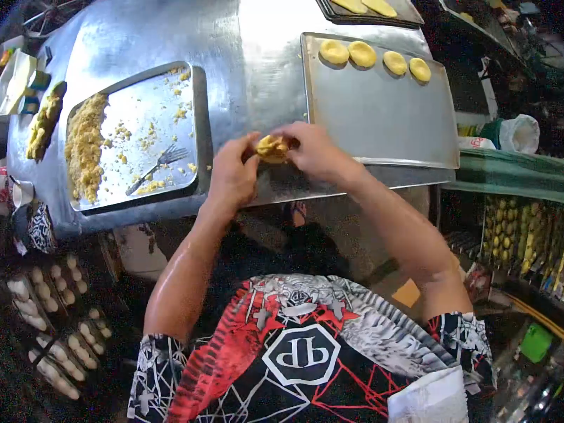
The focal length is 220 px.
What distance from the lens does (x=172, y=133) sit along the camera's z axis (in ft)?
1.309

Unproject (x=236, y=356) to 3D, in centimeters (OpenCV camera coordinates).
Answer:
(-5.1, 16.2, 19.8)

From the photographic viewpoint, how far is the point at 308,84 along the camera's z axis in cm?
41.1

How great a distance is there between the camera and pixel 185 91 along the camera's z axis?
15.22 inches

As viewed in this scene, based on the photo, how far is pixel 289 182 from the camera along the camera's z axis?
0.434 metres

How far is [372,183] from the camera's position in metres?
0.318

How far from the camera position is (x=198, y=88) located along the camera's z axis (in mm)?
379

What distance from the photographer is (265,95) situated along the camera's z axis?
1.346ft

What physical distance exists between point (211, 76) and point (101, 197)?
39.0cm

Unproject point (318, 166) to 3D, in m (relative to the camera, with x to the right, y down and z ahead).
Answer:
(0.055, -0.069, 0.324)

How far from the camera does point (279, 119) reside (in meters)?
0.419

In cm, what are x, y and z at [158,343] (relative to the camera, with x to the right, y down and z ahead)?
(-17.9, 19.0, 23.3)

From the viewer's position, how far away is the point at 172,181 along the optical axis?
415 mm
